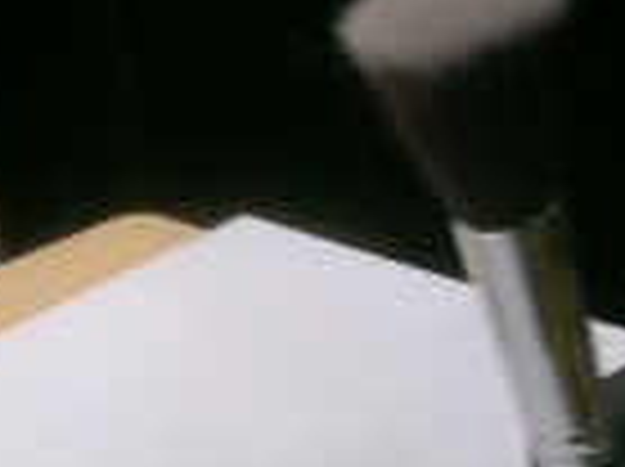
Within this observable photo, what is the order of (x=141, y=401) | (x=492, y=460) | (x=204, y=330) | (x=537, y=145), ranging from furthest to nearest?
1. (x=204, y=330)
2. (x=141, y=401)
3. (x=492, y=460)
4. (x=537, y=145)

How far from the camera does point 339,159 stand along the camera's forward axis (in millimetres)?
1284

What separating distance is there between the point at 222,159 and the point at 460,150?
135.3cm

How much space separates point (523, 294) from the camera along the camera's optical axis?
0.434 feet

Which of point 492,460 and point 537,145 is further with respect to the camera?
point 492,460

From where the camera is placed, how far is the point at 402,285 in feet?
1.868

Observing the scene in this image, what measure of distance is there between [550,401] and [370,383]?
33.1 cm

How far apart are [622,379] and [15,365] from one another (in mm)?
358

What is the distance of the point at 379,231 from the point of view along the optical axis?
1.277 metres

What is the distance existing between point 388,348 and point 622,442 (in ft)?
1.117

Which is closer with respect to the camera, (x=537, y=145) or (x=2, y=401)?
(x=537, y=145)

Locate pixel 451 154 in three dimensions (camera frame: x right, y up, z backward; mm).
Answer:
(16, 9, -118)

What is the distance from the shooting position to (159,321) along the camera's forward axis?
1.716 ft

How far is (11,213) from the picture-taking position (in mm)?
1493

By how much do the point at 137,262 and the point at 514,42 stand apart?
0.543 metres

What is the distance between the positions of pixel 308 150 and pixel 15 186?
0.475 meters

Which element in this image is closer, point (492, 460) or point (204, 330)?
point (492, 460)

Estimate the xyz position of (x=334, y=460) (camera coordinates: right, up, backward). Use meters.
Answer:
(0.009, -0.097, -0.413)

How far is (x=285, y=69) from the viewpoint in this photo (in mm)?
1313

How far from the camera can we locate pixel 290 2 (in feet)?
4.195

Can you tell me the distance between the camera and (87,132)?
1531 millimetres

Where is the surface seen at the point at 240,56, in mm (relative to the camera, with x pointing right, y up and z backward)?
(-102, 247, -1368)

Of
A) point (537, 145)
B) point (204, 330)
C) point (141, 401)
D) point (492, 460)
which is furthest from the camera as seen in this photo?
point (204, 330)
